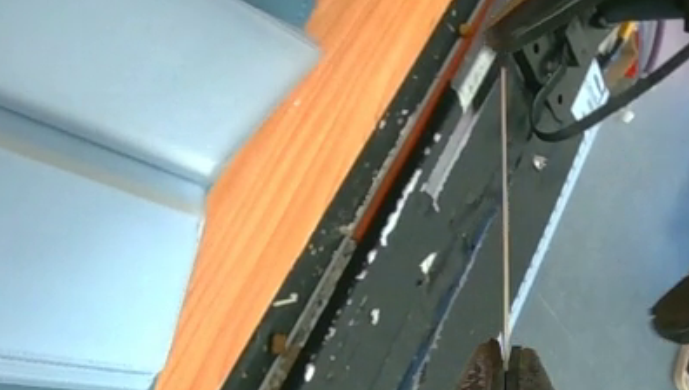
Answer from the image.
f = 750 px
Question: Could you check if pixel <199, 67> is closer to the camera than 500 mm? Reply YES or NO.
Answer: YES.

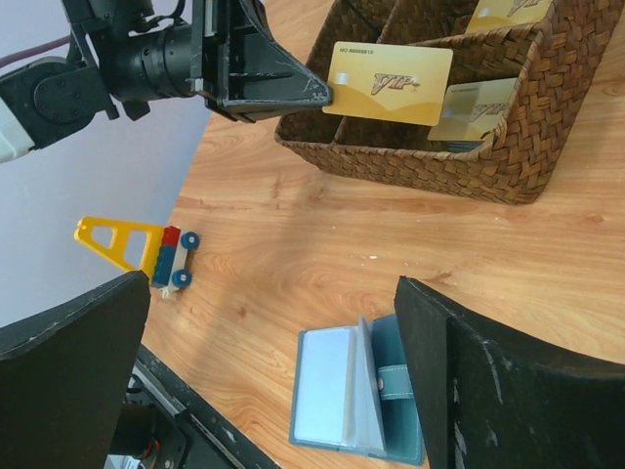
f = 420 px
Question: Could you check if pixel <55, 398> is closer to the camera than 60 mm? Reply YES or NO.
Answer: NO.

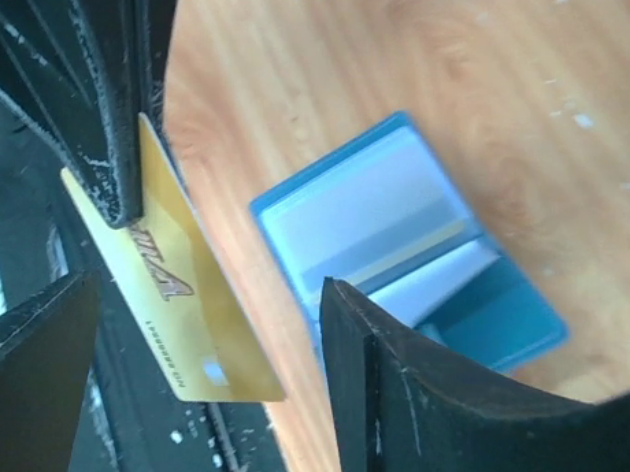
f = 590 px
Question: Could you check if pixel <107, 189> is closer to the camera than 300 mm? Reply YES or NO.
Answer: YES.

